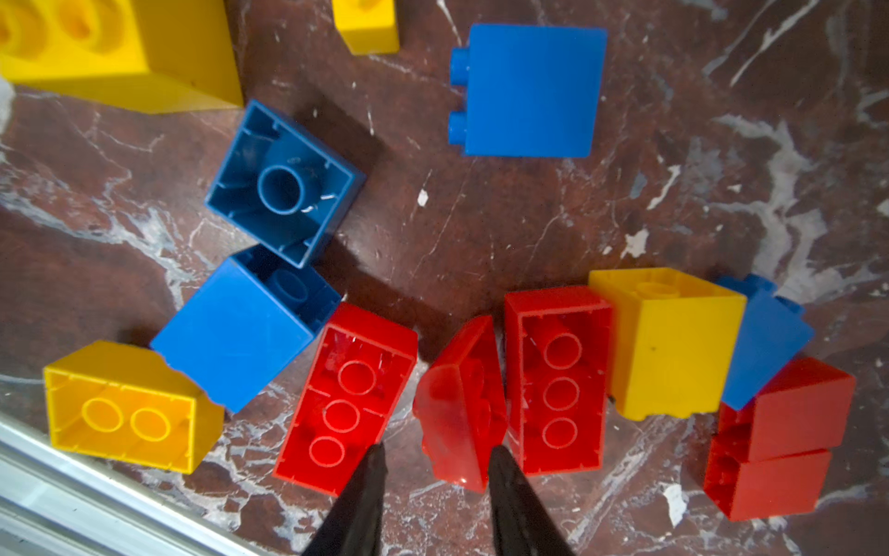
### Would moving the gripper 5 cm in its pointing direction leave it still before the red-lego bin seen at (366,357)?
no

### Point the gripper at the red-lego bin seen at (366,357): going by the camera picture, up or down?
up

### Should the hand be moved left or right to match up with the red-lego bin seen at (366,357)?
left

### Gripper needs to face the yellow lego seen at (128,410). What's the shift across and up/down, in cm? Use signs: + is right and up.
[-10.9, 0.0]

### If I want the fingers aimed exactly at the yellow brick seen at (366,22), how do I shift them without going forward, in cm? Count right and up as positive.
[-1.9, 10.7]

### How much farther forward along the tool axis is the yellow lego seen at (128,410) than the fingertips, in cm?
1.5

### depth of the yellow brick seen at (366,22)
Give it in cm.
8.1

